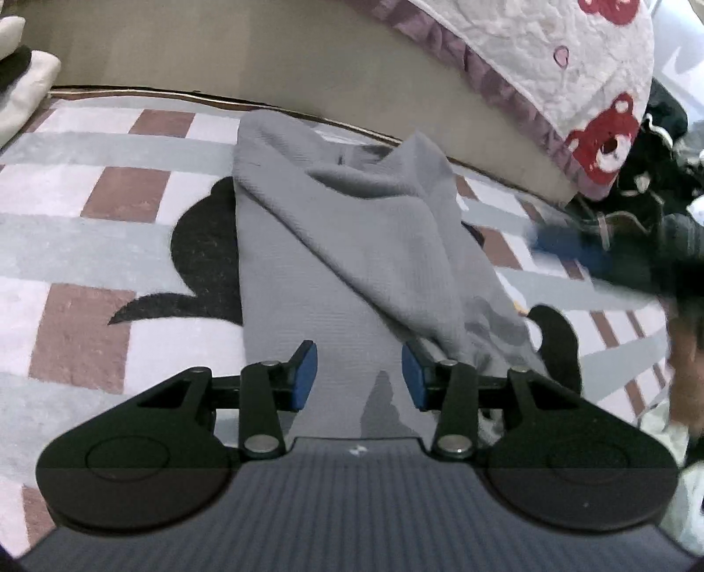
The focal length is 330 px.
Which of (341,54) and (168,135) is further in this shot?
(341,54)

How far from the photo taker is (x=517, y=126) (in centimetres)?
49.6

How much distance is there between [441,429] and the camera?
65 mm

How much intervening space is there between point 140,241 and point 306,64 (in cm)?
32.9

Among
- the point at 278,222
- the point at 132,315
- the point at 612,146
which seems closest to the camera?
the point at 132,315

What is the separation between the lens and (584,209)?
29.75 inches

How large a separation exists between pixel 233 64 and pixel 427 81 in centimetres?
28.0

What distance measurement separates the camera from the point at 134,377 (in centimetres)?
14.4

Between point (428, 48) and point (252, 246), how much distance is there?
0.381 meters

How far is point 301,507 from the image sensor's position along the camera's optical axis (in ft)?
0.144

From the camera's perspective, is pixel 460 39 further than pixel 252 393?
Yes

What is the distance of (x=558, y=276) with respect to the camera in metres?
0.450

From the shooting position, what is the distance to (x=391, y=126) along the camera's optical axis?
0.481m

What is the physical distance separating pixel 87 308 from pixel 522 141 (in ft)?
2.181

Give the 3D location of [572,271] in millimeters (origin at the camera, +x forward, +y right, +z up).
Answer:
(492, 371, 5)

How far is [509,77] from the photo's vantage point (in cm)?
41.2

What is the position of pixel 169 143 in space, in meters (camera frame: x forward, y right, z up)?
(0.280, -0.198, 0.136)

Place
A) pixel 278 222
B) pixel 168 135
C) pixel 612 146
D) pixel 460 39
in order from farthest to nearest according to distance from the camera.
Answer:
pixel 612 146 → pixel 460 39 → pixel 168 135 → pixel 278 222

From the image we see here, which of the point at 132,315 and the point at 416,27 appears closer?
the point at 132,315

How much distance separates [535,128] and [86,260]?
638 millimetres

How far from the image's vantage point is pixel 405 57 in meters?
0.391

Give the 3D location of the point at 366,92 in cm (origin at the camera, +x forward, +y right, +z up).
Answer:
(42.8, 0.9, 26.5)

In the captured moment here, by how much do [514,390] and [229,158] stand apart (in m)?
0.320
